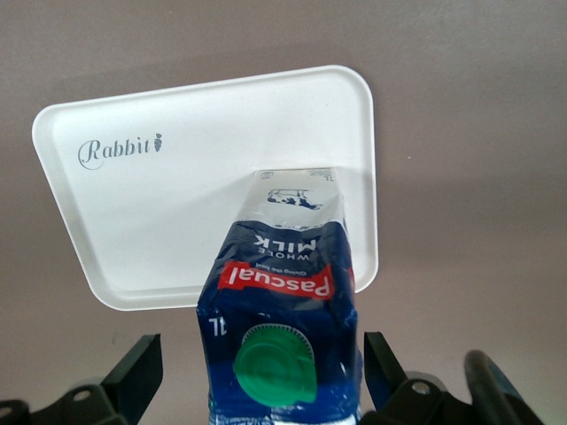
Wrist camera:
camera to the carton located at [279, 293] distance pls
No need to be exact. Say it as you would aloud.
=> Sixteen centimetres
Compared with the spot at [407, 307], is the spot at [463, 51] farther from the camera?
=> No
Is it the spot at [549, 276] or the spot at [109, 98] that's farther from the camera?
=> The spot at [549, 276]
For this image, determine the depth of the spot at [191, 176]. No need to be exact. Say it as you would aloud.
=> Thirty-three centimetres
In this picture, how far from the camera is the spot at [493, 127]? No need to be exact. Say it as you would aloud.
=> Twenty-nine centimetres
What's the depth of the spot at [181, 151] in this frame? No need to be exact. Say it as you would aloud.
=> Thirty-two centimetres
